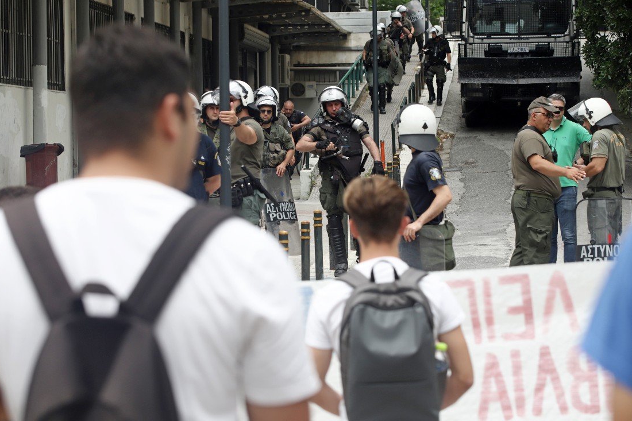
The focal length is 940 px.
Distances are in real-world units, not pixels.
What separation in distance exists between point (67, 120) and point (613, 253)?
991 cm

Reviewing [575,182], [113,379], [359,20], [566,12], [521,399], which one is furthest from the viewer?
[359,20]

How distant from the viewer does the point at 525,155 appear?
8283mm

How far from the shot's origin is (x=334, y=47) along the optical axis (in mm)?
32054

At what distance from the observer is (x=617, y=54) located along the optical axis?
647 inches

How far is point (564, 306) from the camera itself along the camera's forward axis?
5244 mm

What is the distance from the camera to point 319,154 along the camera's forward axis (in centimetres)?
961

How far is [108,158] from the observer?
1.71 m

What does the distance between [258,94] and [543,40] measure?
1213 centimetres

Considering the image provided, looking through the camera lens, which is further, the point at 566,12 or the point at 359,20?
the point at 359,20

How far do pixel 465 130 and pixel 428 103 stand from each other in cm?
318

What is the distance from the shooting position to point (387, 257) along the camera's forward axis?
3276 millimetres

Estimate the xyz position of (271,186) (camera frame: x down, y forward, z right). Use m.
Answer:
(-0.24, 9.45, -0.45)

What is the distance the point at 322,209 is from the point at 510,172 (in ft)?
14.3

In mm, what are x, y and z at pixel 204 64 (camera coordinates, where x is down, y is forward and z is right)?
(-3628, 23299, -2753)

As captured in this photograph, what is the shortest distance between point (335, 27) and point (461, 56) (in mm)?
6601

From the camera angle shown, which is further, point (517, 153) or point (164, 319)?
point (517, 153)

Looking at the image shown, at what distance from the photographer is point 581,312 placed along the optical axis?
17.3 feet

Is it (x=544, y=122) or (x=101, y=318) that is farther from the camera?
(x=544, y=122)

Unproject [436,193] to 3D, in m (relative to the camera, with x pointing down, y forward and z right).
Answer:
(-0.12, 6.48, 0.83)

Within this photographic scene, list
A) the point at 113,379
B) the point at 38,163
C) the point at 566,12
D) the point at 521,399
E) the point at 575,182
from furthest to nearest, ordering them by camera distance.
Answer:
the point at 566,12
the point at 38,163
the point at 575,182
the point at 521,399
the point at 113,379

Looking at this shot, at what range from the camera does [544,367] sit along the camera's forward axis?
5105mm

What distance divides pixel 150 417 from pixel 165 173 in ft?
1.50
